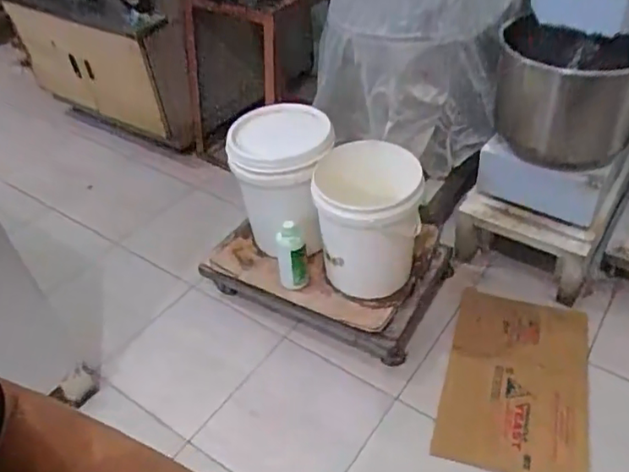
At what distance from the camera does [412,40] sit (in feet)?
5.421

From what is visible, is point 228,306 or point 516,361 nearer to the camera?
point 516,361

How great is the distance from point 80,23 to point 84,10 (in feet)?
0.229

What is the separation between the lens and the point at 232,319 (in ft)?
6.040

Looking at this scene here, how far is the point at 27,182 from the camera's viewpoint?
8.747 ft

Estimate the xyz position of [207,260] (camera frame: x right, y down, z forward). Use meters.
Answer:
(-0.352, 0.082, 1.950)

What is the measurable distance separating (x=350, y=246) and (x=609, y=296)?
88.4 cm

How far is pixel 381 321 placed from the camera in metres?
1.636

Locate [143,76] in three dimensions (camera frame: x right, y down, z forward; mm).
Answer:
(-680, -639, 2338)

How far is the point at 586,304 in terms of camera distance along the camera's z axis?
1.800 meters

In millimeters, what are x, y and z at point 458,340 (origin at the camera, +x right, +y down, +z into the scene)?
(443, 320, 1730)

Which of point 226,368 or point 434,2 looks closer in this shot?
point 434,2

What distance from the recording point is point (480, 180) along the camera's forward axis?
182.3cm

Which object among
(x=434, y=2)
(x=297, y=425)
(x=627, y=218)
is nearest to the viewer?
(x=434, y=2)

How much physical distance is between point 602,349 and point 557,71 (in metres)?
0.868

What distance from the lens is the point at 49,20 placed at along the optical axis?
99.99 inches

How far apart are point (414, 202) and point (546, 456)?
0.739 m

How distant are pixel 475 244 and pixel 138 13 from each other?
1.487 m

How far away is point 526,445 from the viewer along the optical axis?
1.486 m

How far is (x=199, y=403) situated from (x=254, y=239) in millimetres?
539

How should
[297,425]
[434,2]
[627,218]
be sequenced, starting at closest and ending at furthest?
1. [434,2]
2. [297,425]
3. [627,218]

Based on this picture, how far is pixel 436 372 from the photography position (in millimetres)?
1604
